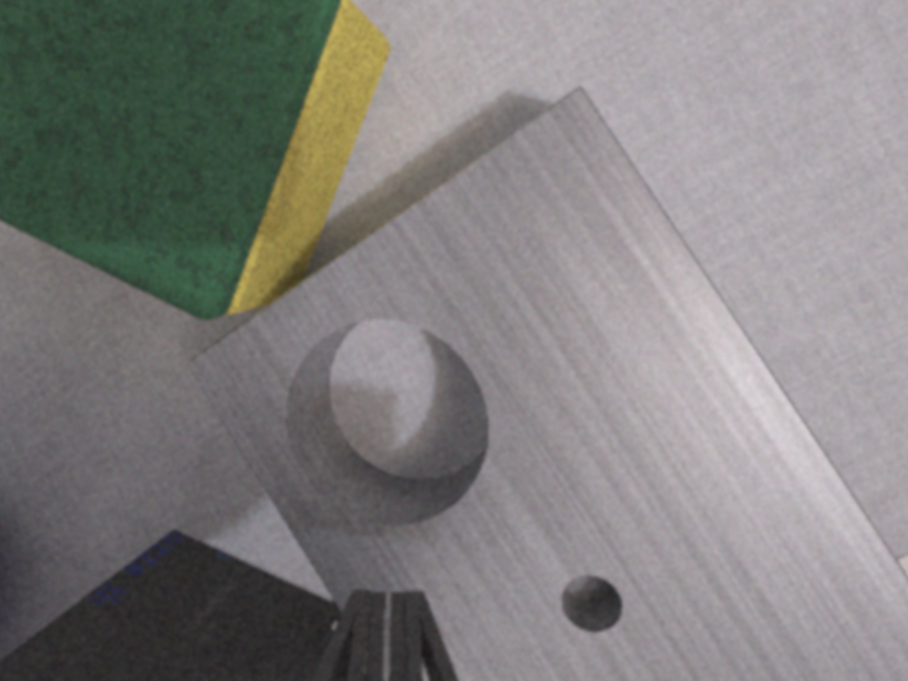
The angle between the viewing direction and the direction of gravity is 14 degrees.
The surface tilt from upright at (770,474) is 90 degrees.
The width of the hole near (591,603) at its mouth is 10 millimetres.
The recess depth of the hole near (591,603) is 9 millimetres.
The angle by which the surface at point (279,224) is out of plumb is 1 degree.
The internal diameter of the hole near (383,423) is 38 millimetres.
